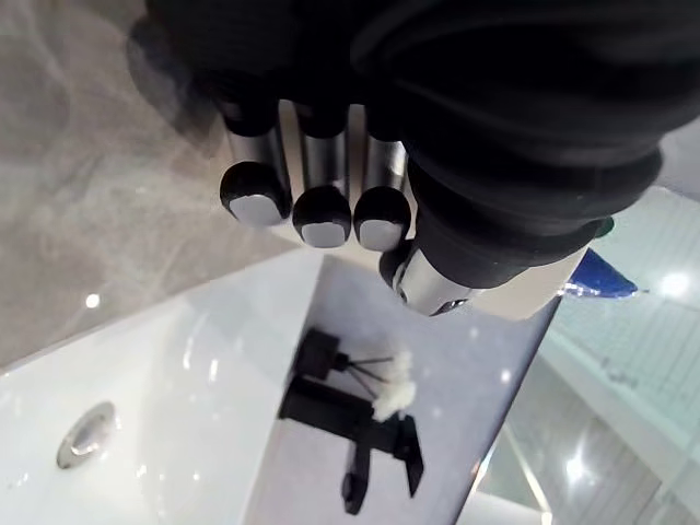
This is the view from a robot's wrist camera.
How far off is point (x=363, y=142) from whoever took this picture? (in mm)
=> I'd say 114 millimeters.
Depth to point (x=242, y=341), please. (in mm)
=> Looks like 331 millimeters.
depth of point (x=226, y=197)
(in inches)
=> I'd say 4 inches.
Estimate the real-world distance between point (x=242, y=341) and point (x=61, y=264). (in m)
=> It comes to 0.20 meters.
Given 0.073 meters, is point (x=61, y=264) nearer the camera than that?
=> No
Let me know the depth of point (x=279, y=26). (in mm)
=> Its depth is about 64 millimeters.
